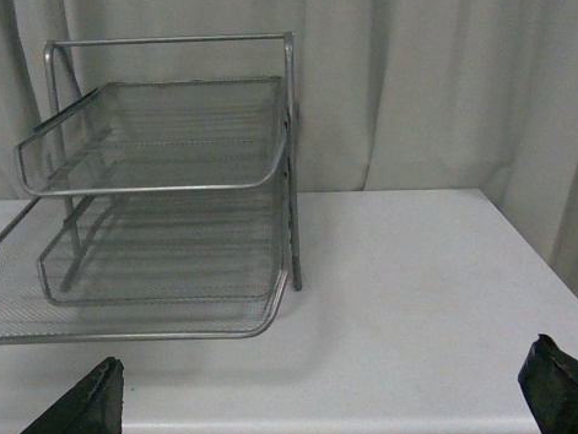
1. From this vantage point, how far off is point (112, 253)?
25 in
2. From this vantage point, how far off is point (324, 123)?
29 in
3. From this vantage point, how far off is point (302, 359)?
18 in
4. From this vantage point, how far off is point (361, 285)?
23 in
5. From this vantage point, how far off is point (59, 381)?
17 in
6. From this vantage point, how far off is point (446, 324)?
20 in
